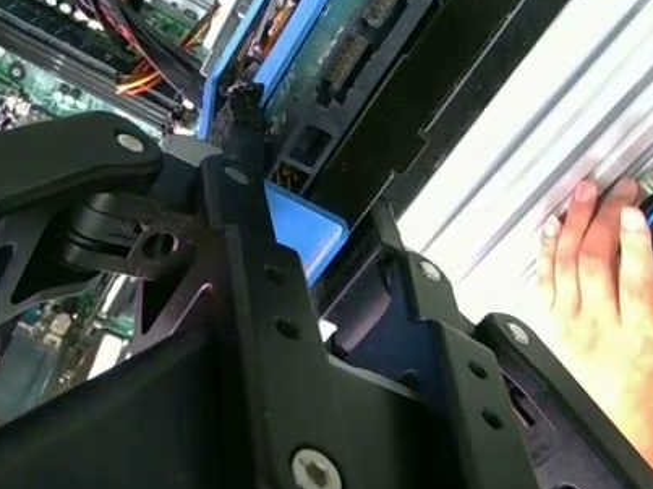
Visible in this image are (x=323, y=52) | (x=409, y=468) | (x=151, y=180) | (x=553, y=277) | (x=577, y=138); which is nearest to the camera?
(x=409, y=468)

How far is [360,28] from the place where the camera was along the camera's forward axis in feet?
0.40

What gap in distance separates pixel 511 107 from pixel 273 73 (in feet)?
1.03

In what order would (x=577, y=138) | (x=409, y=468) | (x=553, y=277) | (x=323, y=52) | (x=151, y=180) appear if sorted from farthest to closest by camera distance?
(x=553, y=277) → (x=577, y=138) → (x=323, y=52) → (x=151, y=180) → (x=409, y=468)

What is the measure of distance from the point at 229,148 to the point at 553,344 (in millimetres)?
433

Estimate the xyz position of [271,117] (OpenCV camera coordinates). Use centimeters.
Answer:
(-1.3, -2.9, 14.5)

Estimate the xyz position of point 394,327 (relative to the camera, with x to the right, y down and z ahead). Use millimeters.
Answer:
(12, 15, 119)

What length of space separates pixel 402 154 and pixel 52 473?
0.09m

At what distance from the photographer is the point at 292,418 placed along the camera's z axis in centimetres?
7.0

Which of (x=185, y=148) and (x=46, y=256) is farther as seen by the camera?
(x=185, y=148)

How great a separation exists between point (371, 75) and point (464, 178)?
0.34 metres

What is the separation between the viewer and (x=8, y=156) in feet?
0.28

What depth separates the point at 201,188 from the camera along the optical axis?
110 mm

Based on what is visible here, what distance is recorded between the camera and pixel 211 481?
66 mm

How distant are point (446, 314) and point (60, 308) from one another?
41.2 centimetres

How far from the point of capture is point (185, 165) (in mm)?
117

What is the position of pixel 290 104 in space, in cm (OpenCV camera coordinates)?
(-0.8, -3.0, 13.7)

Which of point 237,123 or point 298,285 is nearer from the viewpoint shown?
point 298,285

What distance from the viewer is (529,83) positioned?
1.387 ft

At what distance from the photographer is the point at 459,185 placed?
0.46 m

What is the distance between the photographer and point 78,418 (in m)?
0.06

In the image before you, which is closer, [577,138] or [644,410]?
[577,138]
